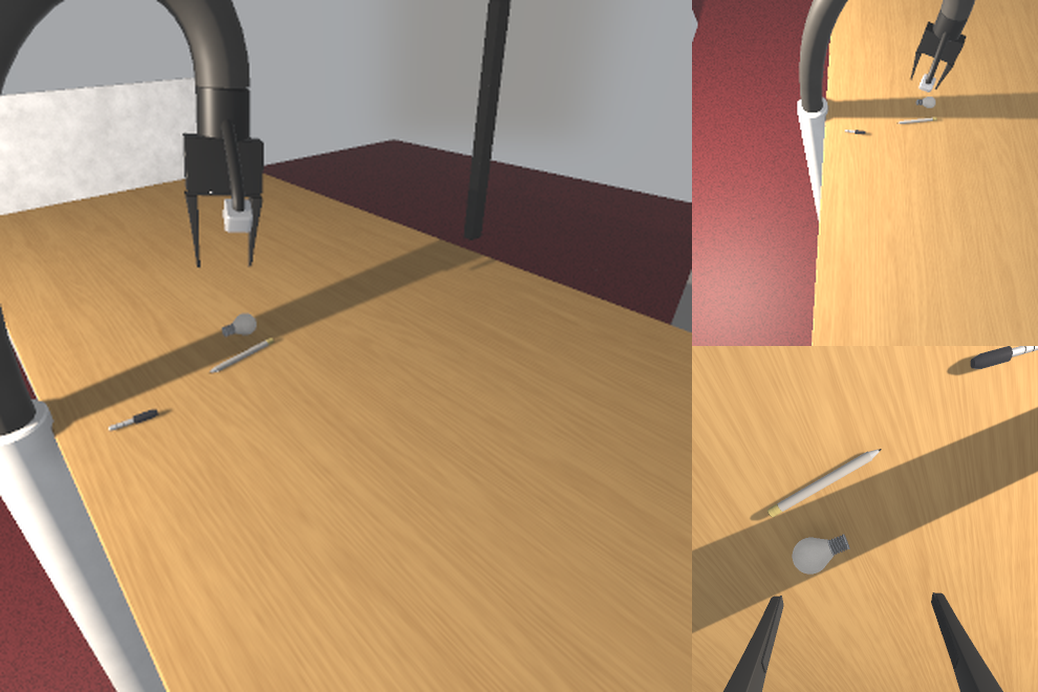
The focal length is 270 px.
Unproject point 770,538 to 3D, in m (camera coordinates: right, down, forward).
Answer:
(-0.095, 0.019, 0.266)

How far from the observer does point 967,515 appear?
303 millimetres

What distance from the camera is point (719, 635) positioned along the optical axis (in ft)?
1.03

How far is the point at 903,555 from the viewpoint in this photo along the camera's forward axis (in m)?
0.31

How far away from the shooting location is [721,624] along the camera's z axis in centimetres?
30.6

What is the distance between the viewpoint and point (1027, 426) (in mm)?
267

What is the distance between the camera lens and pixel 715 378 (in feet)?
0.64

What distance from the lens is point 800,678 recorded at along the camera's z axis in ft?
1.25

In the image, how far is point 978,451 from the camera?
269mm

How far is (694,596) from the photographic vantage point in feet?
0.92
